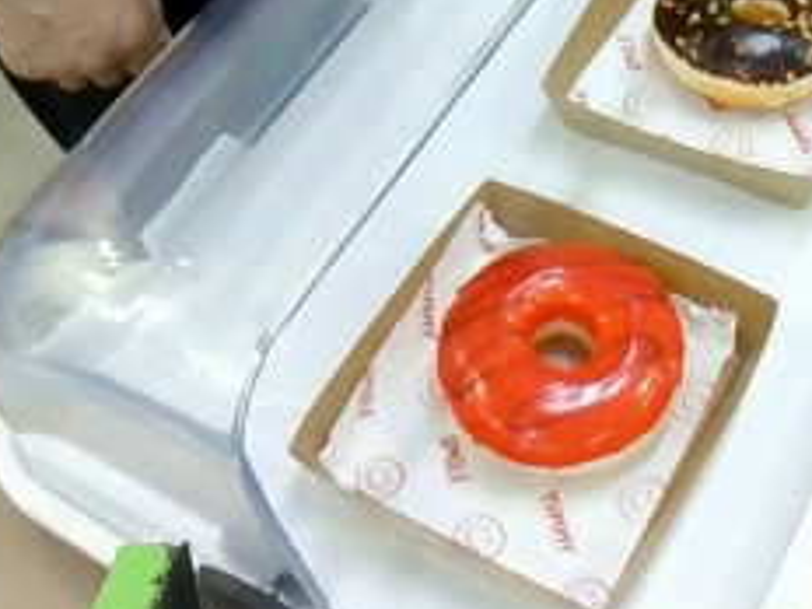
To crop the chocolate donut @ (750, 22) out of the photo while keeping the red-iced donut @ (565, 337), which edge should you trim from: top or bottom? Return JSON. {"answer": "top"}
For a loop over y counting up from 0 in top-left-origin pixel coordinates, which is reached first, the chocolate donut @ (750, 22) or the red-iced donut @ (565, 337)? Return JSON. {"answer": "the chocolate donut"}
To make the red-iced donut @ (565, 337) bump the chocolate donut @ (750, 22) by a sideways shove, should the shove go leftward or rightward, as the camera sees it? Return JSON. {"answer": "rightward"}
